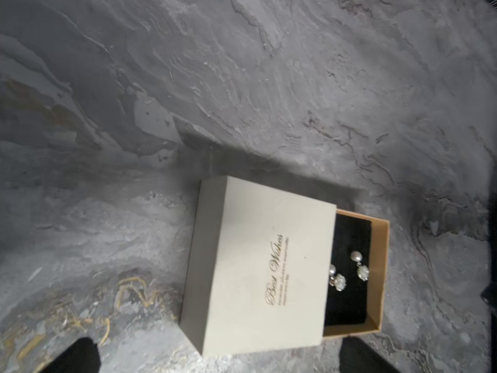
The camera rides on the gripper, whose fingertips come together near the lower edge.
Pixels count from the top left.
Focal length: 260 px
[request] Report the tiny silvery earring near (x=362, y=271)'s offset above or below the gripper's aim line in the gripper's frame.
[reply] Down by 55 mm
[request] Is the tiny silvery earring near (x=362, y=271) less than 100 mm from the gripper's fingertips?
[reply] No
